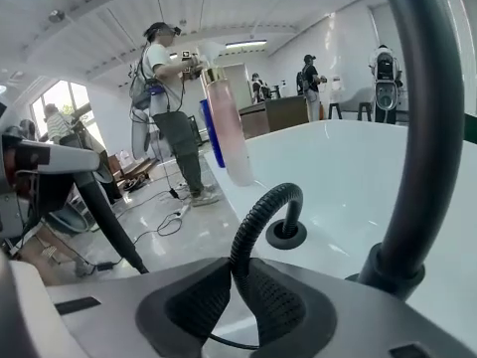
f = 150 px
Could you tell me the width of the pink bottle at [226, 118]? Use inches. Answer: about 1.9 in
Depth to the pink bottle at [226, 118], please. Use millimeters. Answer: about 243 mm
